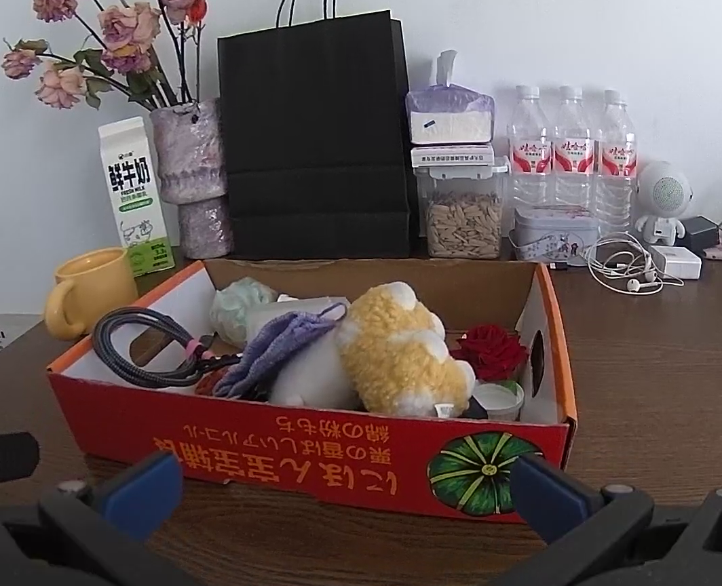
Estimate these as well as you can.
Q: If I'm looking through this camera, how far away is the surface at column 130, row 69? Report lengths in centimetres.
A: 58.2
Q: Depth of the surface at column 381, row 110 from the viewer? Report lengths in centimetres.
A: 60.3
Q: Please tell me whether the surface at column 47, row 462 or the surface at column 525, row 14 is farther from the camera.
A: surface at column 525, row 14
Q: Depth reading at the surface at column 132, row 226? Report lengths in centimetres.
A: 68.2
